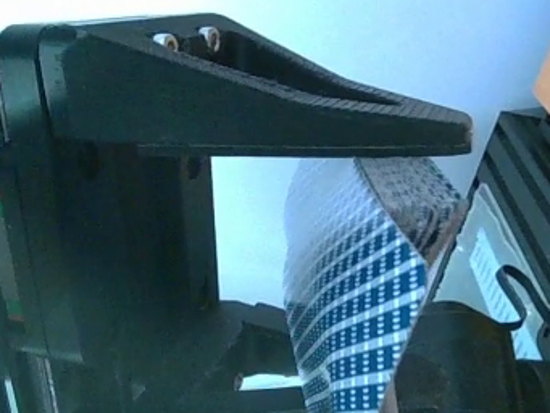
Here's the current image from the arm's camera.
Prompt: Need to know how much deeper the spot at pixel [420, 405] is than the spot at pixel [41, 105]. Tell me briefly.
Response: 16.0 centimeters behind.

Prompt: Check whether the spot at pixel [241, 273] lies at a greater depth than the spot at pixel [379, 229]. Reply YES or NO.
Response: YES

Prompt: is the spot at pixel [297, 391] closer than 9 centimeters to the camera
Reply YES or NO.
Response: NO

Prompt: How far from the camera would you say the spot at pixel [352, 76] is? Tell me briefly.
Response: Approximately 54.0 centimeters.

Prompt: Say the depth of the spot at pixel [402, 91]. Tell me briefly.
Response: Close to 54.7 centimeters.

